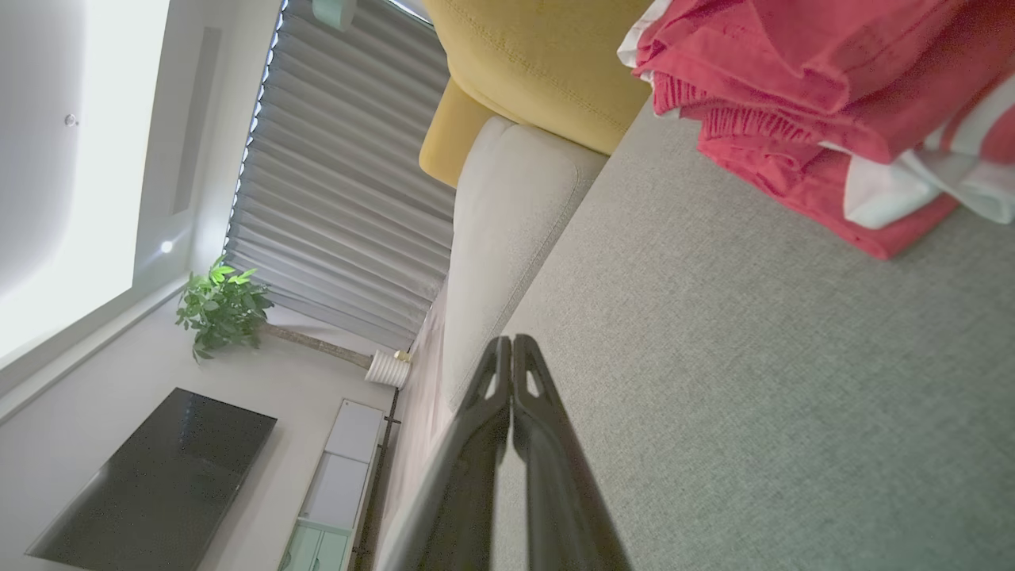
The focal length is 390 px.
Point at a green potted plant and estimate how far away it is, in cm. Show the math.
Pixel: (223, 309)
Opposite edges: (205, 275), (243, 345)
Size in pixels = √((243 - 205)² + (345 - 275)²) = 80 px
Actual size ≈ 66.6 cm
Depth = focal length × actual size / size in pixels = 390 × 66.6 / 80 = 324.7 cm
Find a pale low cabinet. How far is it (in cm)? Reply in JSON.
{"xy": [333, 476], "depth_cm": 251.1}
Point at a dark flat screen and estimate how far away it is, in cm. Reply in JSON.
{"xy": [159, 476], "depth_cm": 226.6}
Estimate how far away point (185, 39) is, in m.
2.60
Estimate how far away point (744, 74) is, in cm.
13.6
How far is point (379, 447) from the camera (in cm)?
304.7
